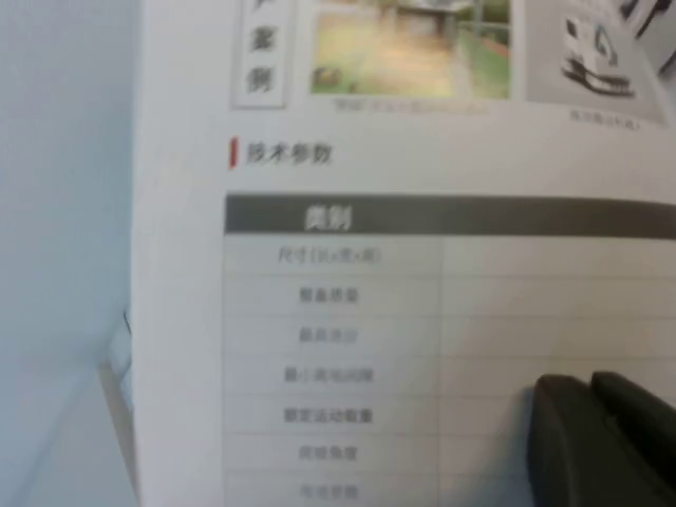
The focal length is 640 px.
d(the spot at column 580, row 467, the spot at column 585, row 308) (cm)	6.1
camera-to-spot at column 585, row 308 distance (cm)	13.5
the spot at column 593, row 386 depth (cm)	10.6
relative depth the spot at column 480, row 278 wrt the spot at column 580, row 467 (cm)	5.2
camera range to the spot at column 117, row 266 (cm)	43.0
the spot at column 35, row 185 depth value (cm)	35.1
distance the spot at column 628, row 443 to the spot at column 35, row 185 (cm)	34.0
